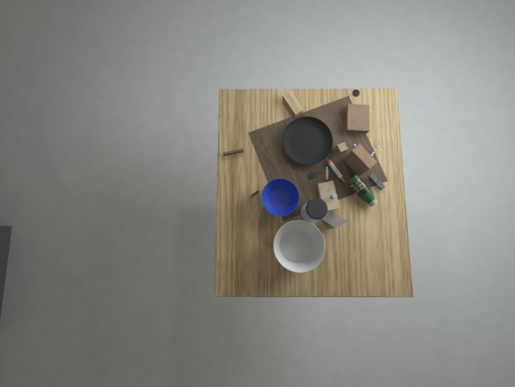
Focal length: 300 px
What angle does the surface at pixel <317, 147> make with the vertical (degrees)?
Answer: approximately 90°
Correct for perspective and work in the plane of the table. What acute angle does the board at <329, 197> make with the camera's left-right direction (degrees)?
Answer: approximately 79°
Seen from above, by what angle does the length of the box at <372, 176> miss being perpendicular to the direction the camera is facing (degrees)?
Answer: approximately 48°
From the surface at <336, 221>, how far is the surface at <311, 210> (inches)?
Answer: approximately 4 inches
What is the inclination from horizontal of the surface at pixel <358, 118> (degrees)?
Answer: approximately 0°
